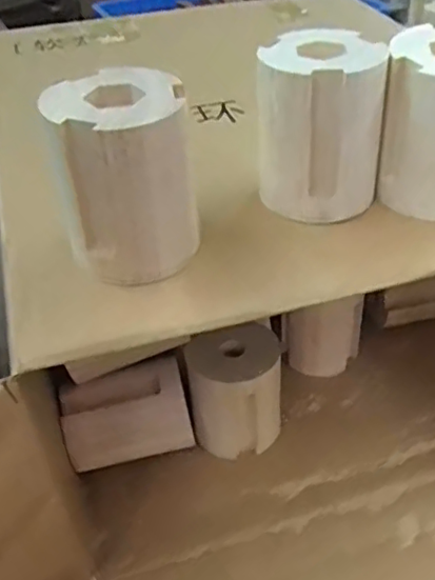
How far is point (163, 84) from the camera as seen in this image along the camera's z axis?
0.359 m

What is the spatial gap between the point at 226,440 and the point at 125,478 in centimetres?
9.3

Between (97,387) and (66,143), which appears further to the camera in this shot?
(97,387)

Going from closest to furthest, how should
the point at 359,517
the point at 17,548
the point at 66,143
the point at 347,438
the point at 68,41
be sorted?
the point at 66,143 → the point at 17,548 → the point at 359,517 → the point at 347,438 → the point at 68,41

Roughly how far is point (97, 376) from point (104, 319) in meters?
0.181

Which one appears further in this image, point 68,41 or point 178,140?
point 68,41

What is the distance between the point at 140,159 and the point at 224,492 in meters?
0.319

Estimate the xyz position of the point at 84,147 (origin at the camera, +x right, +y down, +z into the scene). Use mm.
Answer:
(-67, -71, 334)

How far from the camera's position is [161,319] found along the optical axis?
1.185 feet

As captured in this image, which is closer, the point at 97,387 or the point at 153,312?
the point at 153,312

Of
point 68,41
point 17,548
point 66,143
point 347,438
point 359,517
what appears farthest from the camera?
point 68,41

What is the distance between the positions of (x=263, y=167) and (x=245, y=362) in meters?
0.171

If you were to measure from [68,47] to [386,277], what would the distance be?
1.549 ft

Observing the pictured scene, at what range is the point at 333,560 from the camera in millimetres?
483

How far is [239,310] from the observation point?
1.206 feet

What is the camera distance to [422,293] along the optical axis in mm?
647

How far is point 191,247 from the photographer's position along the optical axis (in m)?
0.390

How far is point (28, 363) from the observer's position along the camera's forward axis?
1.130 ft

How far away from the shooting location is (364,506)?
517 millimetres

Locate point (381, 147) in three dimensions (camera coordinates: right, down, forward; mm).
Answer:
(107, -93, 423)

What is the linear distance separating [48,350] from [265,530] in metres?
0.263

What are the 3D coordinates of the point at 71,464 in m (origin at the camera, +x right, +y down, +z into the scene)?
(-0.119, 0.143, 0.527)

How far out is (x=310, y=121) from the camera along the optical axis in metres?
0.390
